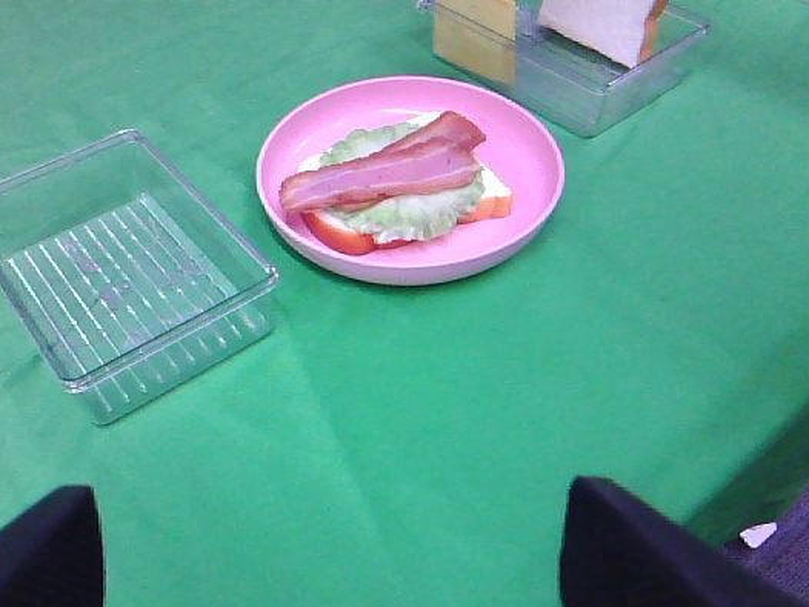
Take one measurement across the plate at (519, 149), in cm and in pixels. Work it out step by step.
Actual span ≈ 20.6 cm
Edges: (257, 180), (563, 180)
Span in pixels = 563 − 257 = 306 px
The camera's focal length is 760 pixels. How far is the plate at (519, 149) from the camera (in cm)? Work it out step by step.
Depth = focal length × actual span ÷ span in pixels = 760 × 20.6 ÷ 306 = 51.2 cm
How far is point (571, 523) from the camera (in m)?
0.117
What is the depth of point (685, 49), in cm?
58.7
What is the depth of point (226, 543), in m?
0.382
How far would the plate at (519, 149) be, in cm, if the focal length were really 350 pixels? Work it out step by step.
Depth = focal length × actual span ÷ span in pixels = 350 × 20.6 ÷ 306 = 23.6 cm
